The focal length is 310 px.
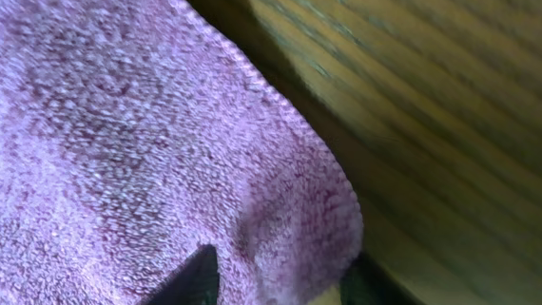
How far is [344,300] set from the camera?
8.8 centimetres

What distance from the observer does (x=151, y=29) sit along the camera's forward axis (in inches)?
3.51

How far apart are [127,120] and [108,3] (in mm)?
34

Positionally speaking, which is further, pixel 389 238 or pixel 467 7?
pixel 389 238

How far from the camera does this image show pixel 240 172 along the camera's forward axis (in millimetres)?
99

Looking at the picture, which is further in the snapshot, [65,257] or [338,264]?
[65,257]

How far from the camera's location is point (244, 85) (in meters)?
0.088

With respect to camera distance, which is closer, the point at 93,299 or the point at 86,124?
the point at 86,124

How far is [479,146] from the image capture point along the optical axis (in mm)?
81

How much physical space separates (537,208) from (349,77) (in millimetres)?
62

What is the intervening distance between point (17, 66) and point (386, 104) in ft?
0.375

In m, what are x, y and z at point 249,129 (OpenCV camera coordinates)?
(-0.006, -0.007, 0.093)

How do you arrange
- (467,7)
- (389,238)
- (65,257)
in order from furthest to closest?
(65,257), (389,238), (467,7)

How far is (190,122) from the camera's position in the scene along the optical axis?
9.6 centimetres

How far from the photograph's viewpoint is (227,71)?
8.8 cm

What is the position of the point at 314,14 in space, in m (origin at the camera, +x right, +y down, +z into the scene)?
(0.012, -0.037, 0.082)

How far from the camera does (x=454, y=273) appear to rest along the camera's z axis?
92 millimetres

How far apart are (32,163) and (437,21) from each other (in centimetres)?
13.7

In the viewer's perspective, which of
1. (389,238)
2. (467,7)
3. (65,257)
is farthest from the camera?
(65,257)

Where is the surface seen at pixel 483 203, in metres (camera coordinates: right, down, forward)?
(0.059, 0.014, 0.084)

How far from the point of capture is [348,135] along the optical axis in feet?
0.291

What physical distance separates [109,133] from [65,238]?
2.03 inches

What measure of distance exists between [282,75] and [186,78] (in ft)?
0.093
